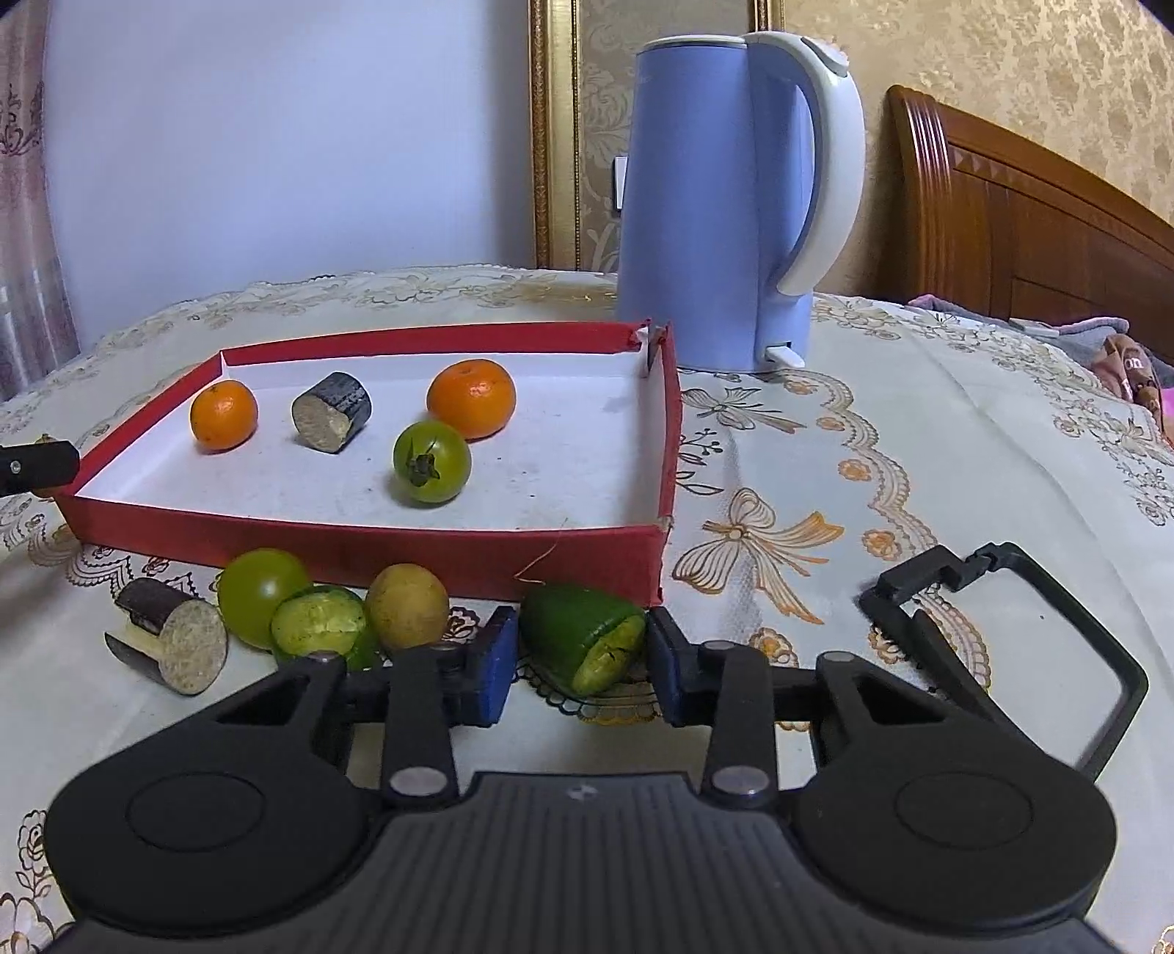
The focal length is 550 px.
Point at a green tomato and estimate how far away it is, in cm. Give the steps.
Position in the image: (434, 461)
Edges: (400, 479), (465, 442)
Size in pixels = √((465 − 400)² + (479 − 442)²) = 75 px
True size ≈ 3.1 cm
Distance from the camera = focal length × true size ÷ size in pixels = 550 × 3.1 ÷ 75 = 22.7 cm
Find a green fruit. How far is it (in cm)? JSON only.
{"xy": [585, 637], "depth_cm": 13.8}
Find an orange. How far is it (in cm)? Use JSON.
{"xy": [470, 395], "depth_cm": 25.9}
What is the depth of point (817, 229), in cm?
26.2
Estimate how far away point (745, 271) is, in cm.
31.8
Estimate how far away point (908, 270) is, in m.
0.792
